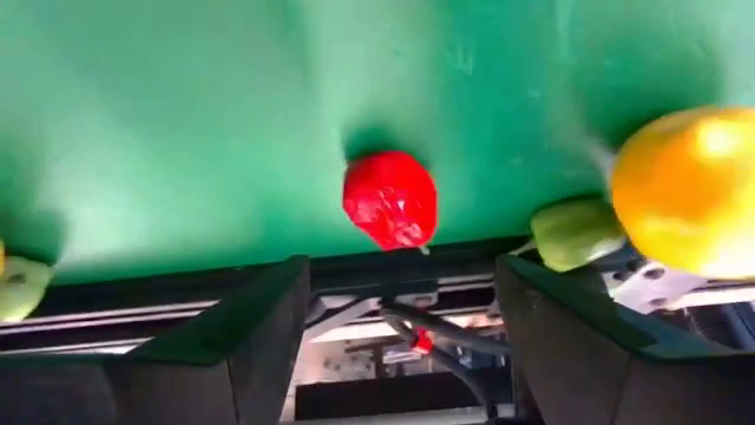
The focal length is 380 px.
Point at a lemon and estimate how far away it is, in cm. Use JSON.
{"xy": [690, 190], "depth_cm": 10.8}
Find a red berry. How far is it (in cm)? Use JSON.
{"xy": [389, 198], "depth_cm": 13.0}
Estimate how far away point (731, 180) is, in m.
0.103
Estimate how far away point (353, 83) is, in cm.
11.7
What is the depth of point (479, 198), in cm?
17.0
